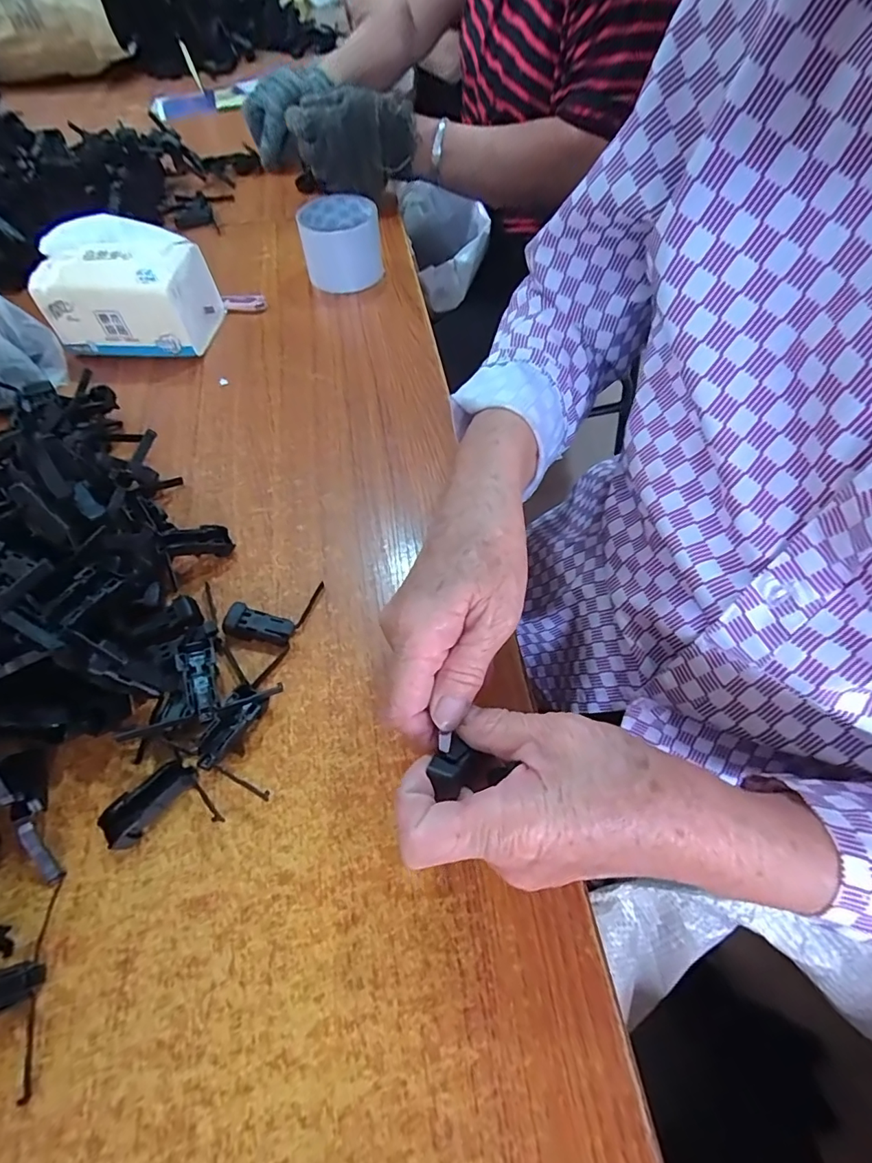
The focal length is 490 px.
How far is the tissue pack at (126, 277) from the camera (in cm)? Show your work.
Edge pixels: (27, 287), (218, 287)
Physical span ~ 18.5 cm
Span in the image = 218 - 27 = 191 px
Depth = focal length * physical span / span in the image = 490 * 18.5 / 191 = 47.5 cm
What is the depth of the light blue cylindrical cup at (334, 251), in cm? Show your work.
Edge pixels: (338, 194), (338, 295)
Physical span ~ 11.2 cm
Span in the image = 295 - 194 = 101 px
Depth = focal length * physical span / span in the image = 490 * 11.2 / 101 = 54.3 cm
